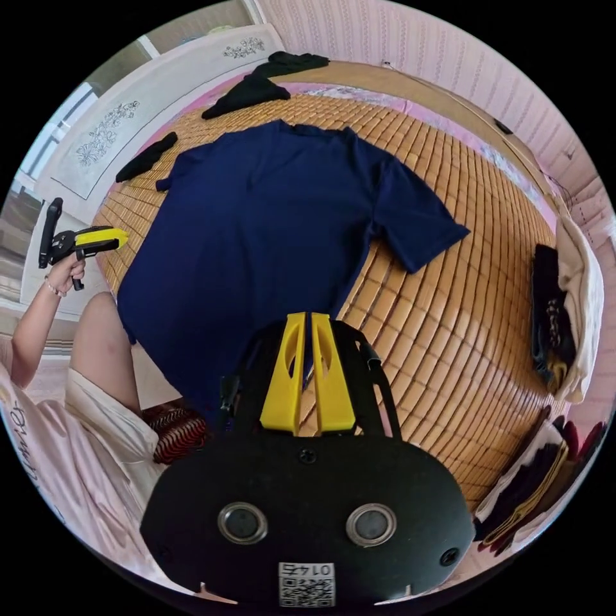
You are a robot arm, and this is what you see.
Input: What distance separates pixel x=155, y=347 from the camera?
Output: 24.6 centimeters
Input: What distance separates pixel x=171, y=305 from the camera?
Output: 24.4 centimeters
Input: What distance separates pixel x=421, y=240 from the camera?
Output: 21.3 centimeters
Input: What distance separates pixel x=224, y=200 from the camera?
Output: 25.6 centimeters
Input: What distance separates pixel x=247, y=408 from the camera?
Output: 6.1 centimeters
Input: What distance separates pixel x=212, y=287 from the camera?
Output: 23.4 centimeters
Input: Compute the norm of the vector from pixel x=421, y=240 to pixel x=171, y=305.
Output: 39.2 centimeters
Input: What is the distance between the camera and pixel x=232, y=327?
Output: 22.6 centimeters
